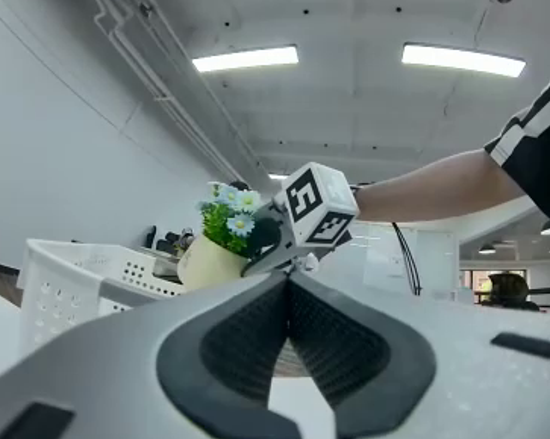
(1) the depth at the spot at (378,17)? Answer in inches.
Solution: 66.7 in
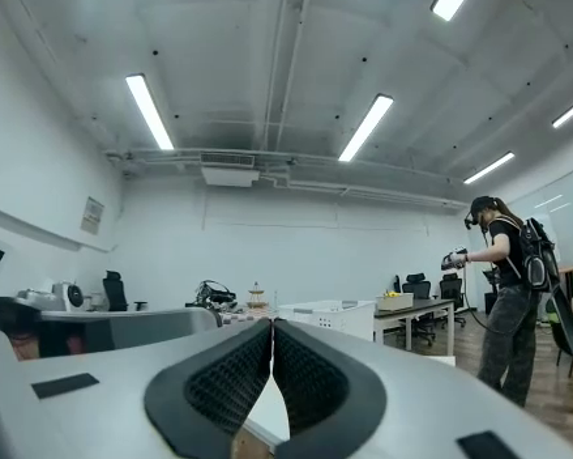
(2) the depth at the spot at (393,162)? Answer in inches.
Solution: 164.0 in
